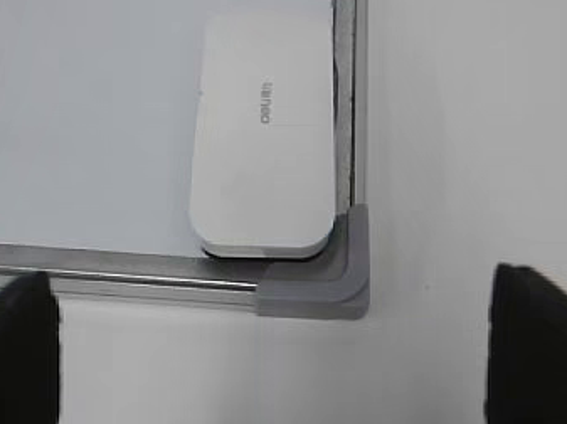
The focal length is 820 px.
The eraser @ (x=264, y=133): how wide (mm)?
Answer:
Best guess: 61 mm.
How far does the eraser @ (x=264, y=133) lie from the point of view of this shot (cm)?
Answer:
Estimated at 35.8 cm.
